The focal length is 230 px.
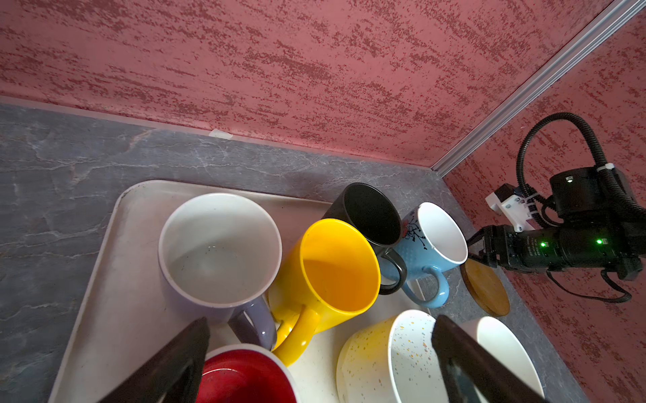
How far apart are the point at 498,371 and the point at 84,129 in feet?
1.30

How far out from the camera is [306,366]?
22.7 cm

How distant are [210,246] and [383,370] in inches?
7.58

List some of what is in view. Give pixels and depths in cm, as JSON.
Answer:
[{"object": "red-inside cup", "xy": [244, 376], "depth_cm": 18.6}]

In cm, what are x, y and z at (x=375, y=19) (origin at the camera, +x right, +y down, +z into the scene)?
(7.4, -22.9, 30.7)

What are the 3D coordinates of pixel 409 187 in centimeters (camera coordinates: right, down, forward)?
(20.8, -2.7, 53.3)

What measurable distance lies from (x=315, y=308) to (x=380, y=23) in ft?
1.14

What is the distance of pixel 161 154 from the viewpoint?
286mm

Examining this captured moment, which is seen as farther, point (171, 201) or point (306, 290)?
point (171, 201)

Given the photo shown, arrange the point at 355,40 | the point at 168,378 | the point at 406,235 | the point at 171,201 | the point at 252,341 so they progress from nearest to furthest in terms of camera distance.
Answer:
the point at 168,378, the point at 252,341, the point at 171,201, the point at 406,235, the point at 355,40

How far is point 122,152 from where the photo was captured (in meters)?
0.27

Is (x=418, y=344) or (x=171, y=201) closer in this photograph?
(x=418, y=344)

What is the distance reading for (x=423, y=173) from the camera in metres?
0.61

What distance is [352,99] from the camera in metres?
0.40

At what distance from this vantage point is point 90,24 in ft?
0.76

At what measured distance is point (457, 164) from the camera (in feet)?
2.22

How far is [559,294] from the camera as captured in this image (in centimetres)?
49.5

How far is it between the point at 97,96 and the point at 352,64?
0.34m
